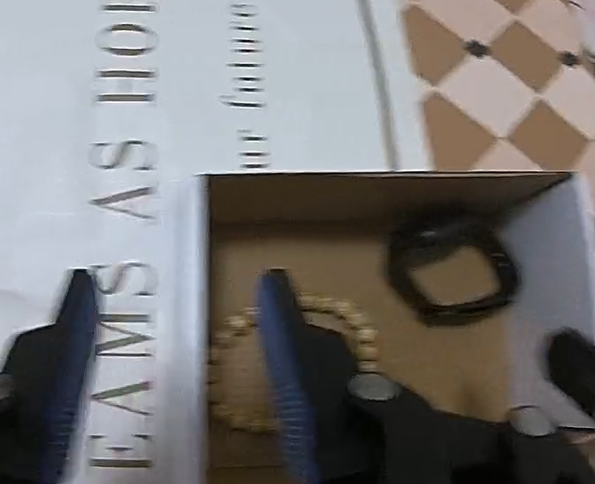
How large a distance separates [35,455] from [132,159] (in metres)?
0.195

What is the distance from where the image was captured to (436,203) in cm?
24.2

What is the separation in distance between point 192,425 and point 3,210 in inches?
5.46

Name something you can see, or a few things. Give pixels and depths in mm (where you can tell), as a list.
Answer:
- bracelet (354, 322)
- wristband (454, 276): 279 mm

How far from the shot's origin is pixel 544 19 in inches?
13.59

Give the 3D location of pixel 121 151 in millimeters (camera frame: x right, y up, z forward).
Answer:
(-83, 42, 247)

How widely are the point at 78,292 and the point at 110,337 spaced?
0.132 meters

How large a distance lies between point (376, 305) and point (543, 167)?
0.473ft

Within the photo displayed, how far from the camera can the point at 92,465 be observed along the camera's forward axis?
0.216 m

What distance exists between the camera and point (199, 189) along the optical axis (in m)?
0.180

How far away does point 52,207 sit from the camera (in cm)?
23.3

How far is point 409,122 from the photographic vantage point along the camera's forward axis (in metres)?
0.293

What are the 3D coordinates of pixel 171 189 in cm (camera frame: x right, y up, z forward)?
(-5.9, 2.4, 25.0)

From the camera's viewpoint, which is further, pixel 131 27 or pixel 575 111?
pixel 575 111

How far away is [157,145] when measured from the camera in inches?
9.93

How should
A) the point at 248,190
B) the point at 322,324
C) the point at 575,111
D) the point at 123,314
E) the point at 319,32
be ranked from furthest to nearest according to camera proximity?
the point at 575,111, the point at 319,32, the point at 322,324, the point at 123,314, the point at 248,190

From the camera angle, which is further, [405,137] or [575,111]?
[575,111]

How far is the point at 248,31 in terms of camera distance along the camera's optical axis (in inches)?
10.94
